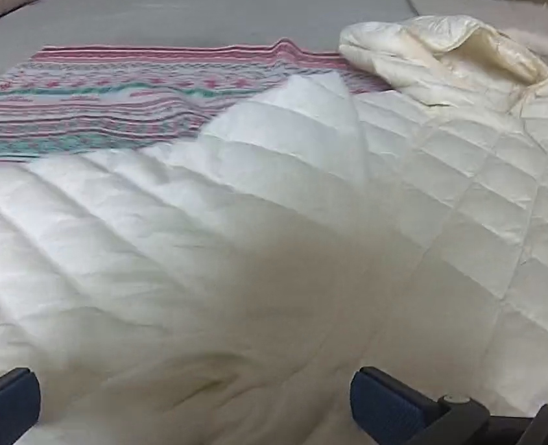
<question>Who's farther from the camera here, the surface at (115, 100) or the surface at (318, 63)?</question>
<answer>surface at (318, 63)</answer>
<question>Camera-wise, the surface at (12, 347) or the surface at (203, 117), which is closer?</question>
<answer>surface at (12, 347)</answer>
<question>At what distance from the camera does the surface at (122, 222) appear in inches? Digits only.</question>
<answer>8</answer>
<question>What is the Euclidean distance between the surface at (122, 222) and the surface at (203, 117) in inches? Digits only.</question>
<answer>7</answer>
